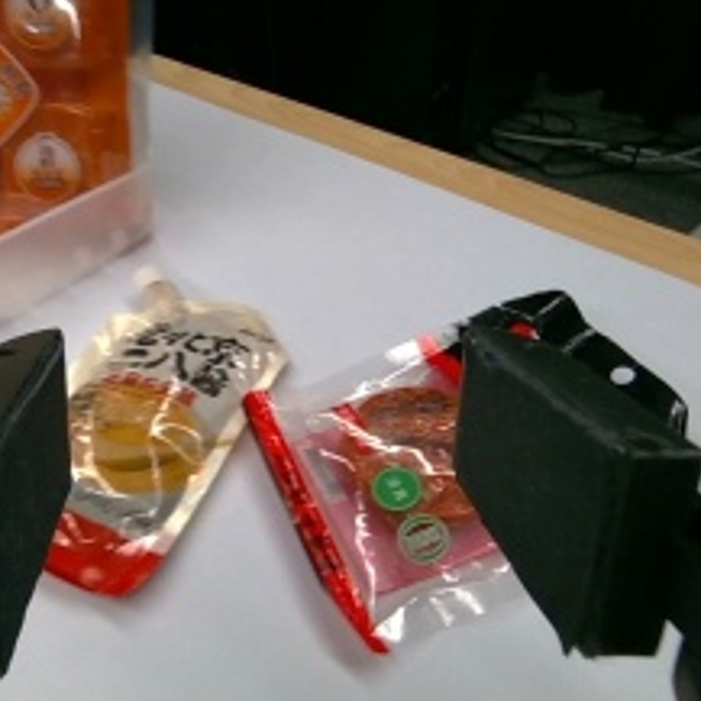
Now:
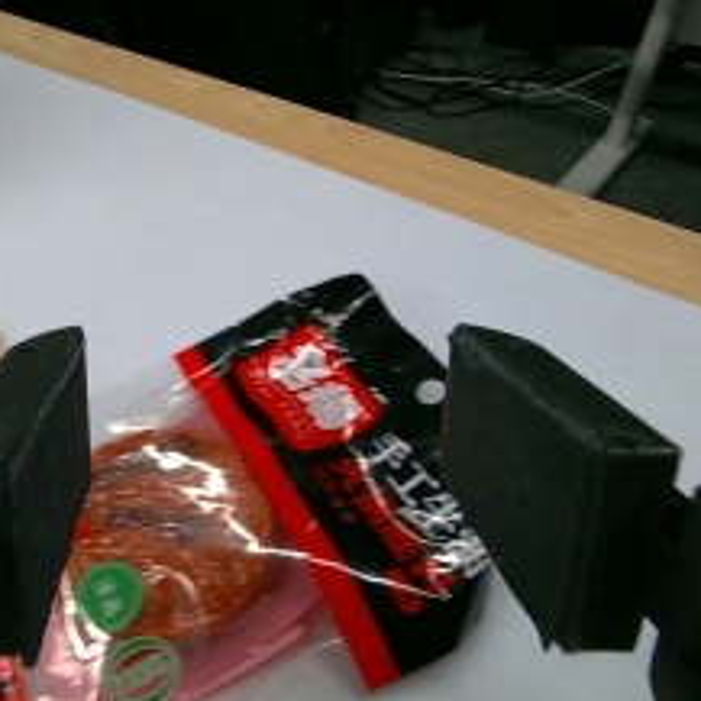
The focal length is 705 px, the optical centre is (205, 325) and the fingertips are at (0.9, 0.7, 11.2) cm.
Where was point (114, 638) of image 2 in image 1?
[403, 514]
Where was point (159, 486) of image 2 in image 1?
[425, 423]
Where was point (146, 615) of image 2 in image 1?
[424, 502]
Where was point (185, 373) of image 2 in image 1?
[423, 352]
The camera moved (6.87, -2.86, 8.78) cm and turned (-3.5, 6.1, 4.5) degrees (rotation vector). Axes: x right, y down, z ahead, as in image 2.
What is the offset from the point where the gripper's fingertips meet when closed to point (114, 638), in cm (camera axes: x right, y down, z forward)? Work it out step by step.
Same point in image 1: (403, 514)
Lens distortion: small
Without the rotation = (403, 514) rotated by (3.5, -6.1, -4.5) degrees = (334, 452)
Shift in x = 334 - 114 = 220 px
Pixels from centre = 334 - 205 = 129 px
Depth = (focal length * move right - pixels from centre * move ahead) / shift = (705 * 6.87 - 129 * 8.78) / 220 = (4843.35 - 1132.62) / 220 = 3710.73 / 220 = 16.9 cm
Right of the camera = (x - centre x) * depth / focal length = (114 - 205) * 16.9 / 705 = -2.2 cm
Down from the camera = (y - centre y) * depth / focal length = (638 - 325) * 16.9 / 705 = 7.5 cm
Offset = (right, down, depth) - fingertips = (-2.2, 7.5, 16.9) - (0.9, 0.7, 11.2) = (-3.1, 6.8, 5.7) cm
Between the fingers? no
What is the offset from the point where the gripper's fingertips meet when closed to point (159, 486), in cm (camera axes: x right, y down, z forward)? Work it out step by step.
Same point in image 1: (425, 423)
Lens distortion: small
Without the rotation = (425, 423) rotated by (3.5, -6.1, -4.5) degrees = (349, 363)
Shift in x = 349 - 159 = 190 px
Pixels from centre = 349 - 205 = 144 px
Depth = (focal length * move right - pixels from centre * move ahead) / shift = (705 * 6.87 - 144 * 8.78) / 190 = (4843.35 - 1264.32) / 190 = 3579.03 / 190 = 18.8 cm
Right of the camera = (x - centre x) * depth / focal length = (159 - 205) * 18.8 / 705 = -1.2 cm
Down from the camera = (y - centre y) * depth / focal length = (486 - 325) * 18.8 / 705 = 4.3 cm
Offset = (right, down, depth) - fingertips = (-1.2, 4.3, 18.8) - (0.9, 0.7, 11.2) = (-2.1, 3.6, 7.6) cm
Between the fingers? no
